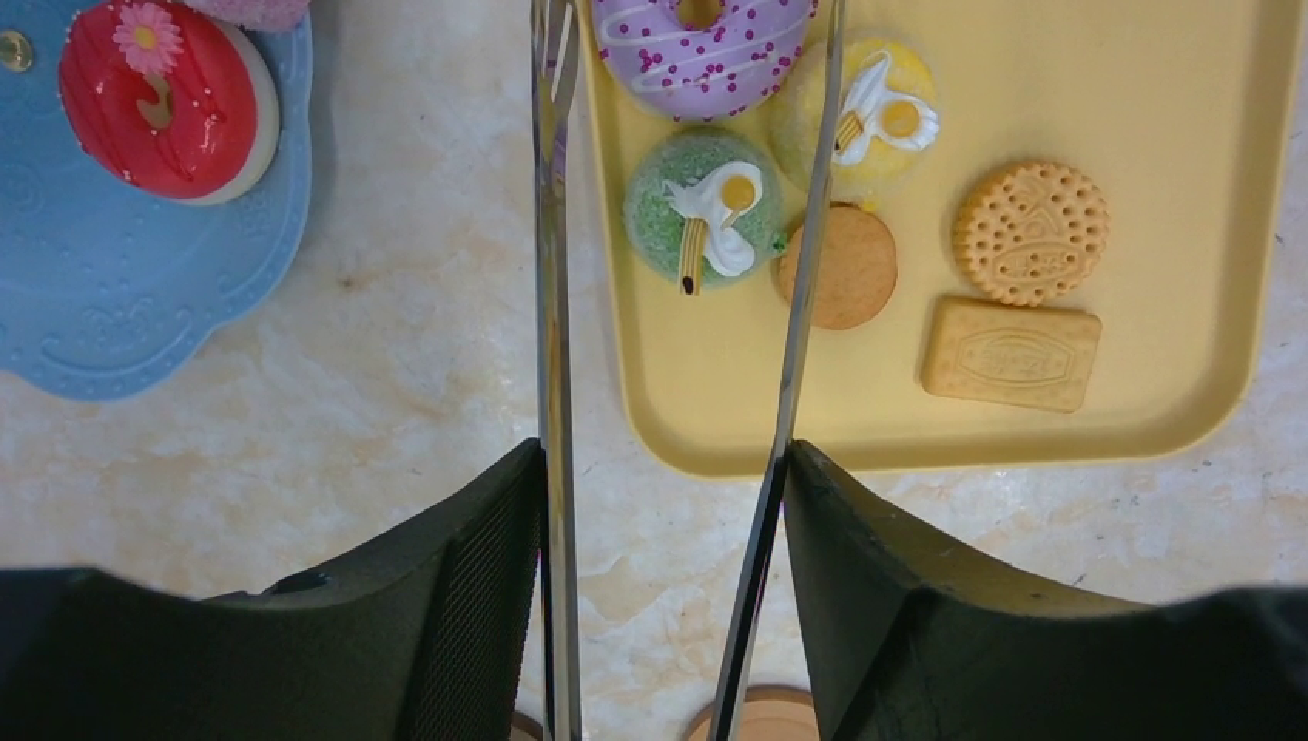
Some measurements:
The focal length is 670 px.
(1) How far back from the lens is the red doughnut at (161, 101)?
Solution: 22.2 centimeters
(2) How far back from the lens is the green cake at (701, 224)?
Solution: 21.2 centimeters
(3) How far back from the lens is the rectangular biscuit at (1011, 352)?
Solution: 23.5 centimeters
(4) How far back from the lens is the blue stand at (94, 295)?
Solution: 27.0 centimeters
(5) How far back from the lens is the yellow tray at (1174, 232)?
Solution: 22.7 centimeters
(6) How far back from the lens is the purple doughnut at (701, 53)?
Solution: 20.0 centimeters
